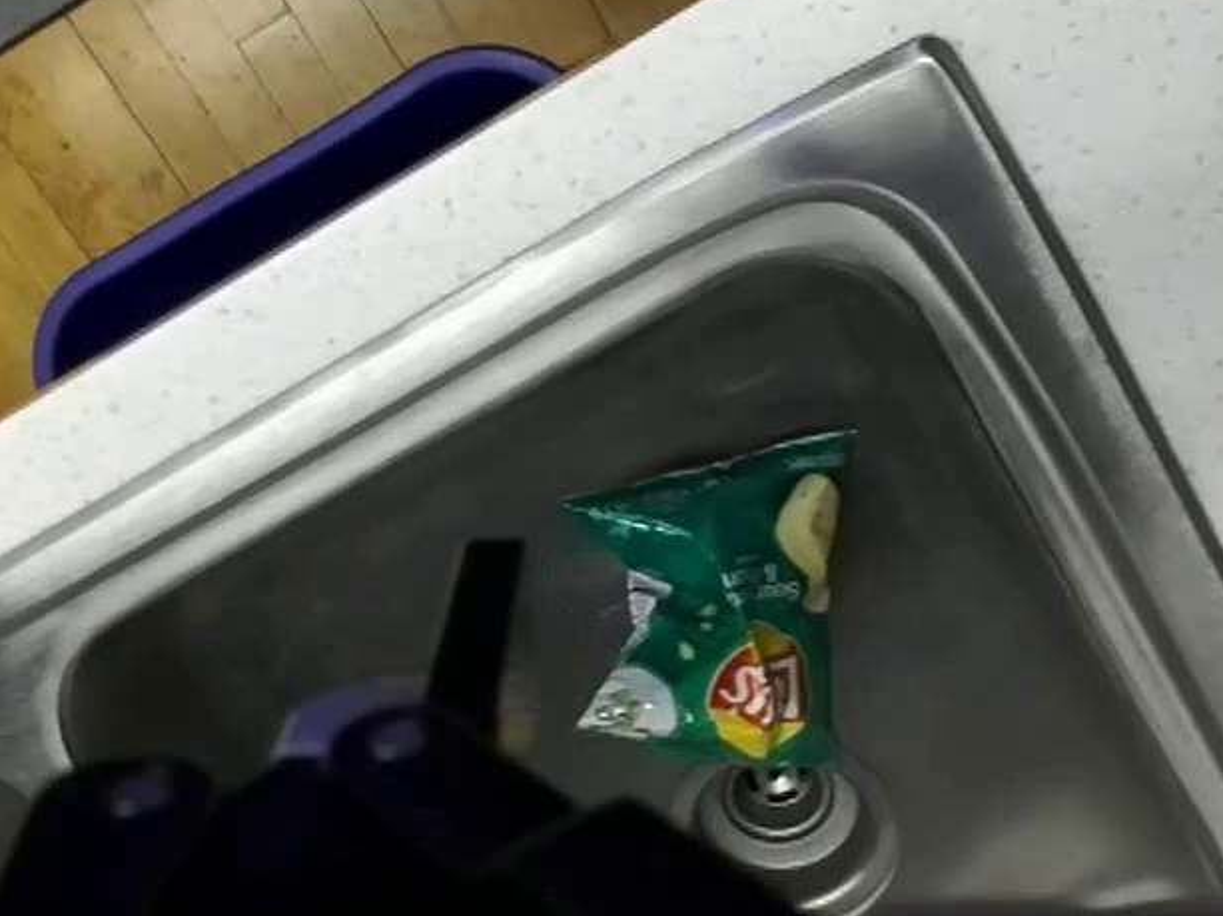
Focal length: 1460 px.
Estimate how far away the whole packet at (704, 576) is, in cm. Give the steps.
True size: about 12.0 cm
Edge pixels: (693, 756), (711, 463)
Apparent size = sqrt((711 - 693)^2 + (756 - 463)^2) = 294 px
Depth = focal length * true size / apparent size = 1460 * 12.0 / 294 = 59.6 cm
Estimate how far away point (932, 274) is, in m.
0.475
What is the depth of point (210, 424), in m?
0.497
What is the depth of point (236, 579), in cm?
64.8
